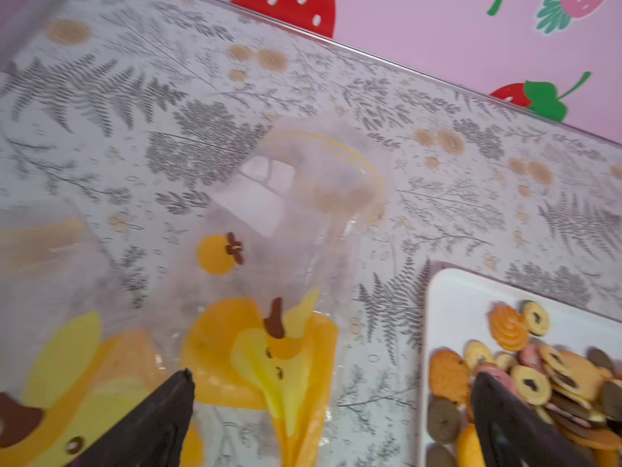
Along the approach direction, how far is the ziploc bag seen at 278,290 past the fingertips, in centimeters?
13.2 cm
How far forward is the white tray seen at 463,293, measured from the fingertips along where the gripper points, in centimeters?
16.0 cm
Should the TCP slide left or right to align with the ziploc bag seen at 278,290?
Left
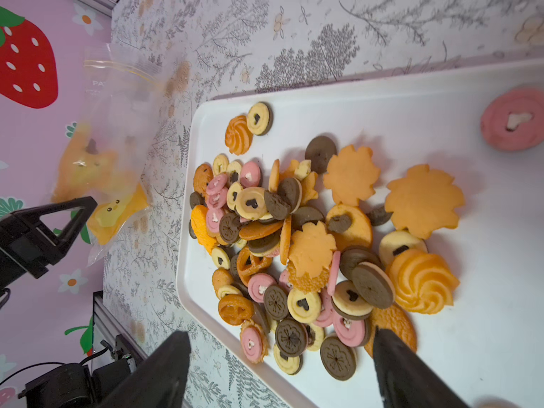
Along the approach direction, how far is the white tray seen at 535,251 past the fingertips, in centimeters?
4.7 cm
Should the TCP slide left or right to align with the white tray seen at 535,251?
Right
